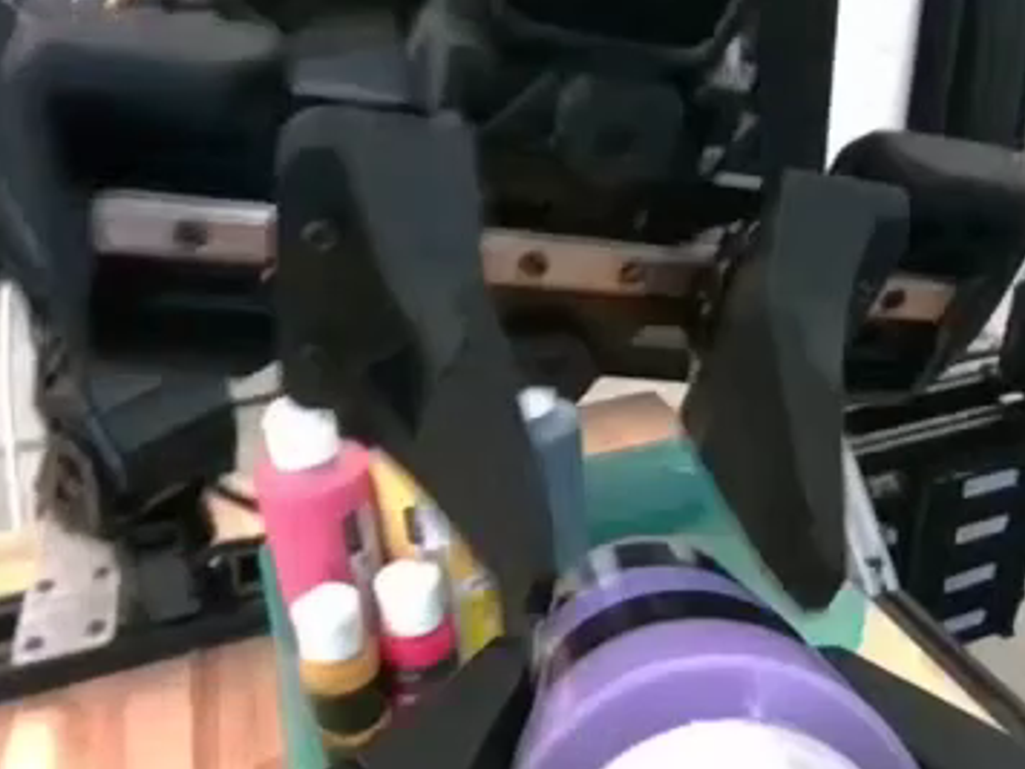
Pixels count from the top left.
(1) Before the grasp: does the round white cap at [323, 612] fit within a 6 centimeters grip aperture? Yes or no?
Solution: Yes.
